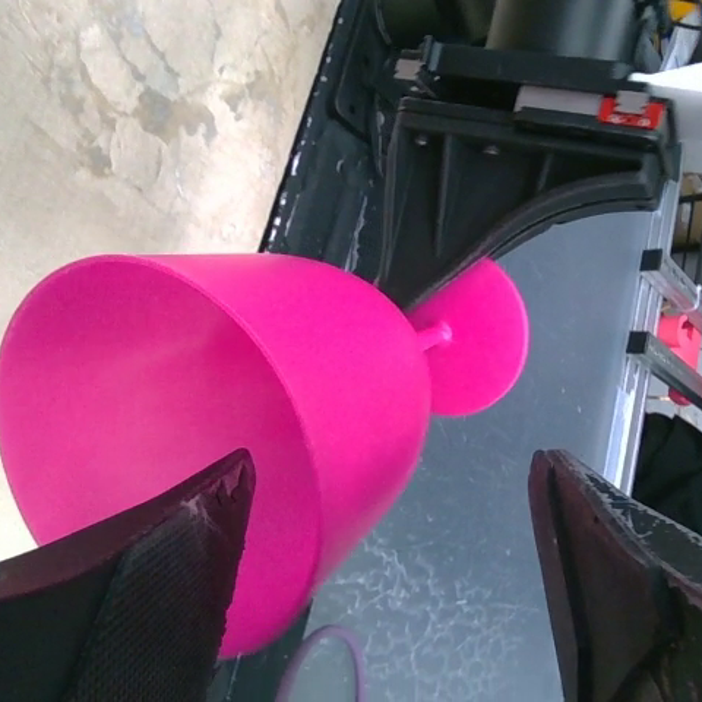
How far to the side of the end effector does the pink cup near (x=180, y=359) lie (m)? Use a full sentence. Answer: Seen from the wrist camera, the pink cup near (x=180, y=359) is offset from the fingertips by 0.057 m left.
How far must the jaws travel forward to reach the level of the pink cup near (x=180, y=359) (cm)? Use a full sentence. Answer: The gripper's remaining advance to be level with the pink cup near (x=180, y=359) is 2.5 cm.
